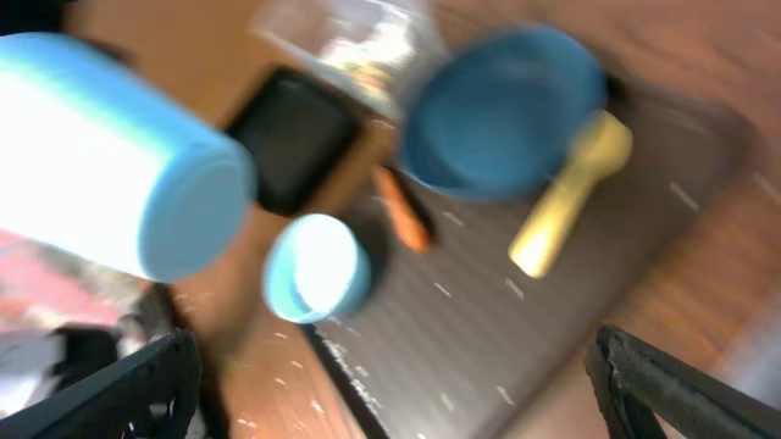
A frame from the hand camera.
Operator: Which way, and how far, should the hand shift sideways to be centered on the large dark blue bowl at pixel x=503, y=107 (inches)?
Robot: Right by 5.0 in.
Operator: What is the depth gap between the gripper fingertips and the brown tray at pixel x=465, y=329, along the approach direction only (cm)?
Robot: 21.5 cm.
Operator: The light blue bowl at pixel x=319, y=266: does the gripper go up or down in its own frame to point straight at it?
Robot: Down.
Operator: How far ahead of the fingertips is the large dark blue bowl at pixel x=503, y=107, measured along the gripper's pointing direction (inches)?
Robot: 14.9 in.
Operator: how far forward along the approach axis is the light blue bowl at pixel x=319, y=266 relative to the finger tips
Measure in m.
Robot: 0.330 m.
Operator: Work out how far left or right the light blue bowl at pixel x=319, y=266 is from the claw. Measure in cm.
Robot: Left by 8.2 cm.
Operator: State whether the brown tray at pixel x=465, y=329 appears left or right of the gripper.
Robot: Right.
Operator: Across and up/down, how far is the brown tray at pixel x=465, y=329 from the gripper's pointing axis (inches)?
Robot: Right by 2.8 in / down by 6.8 in.
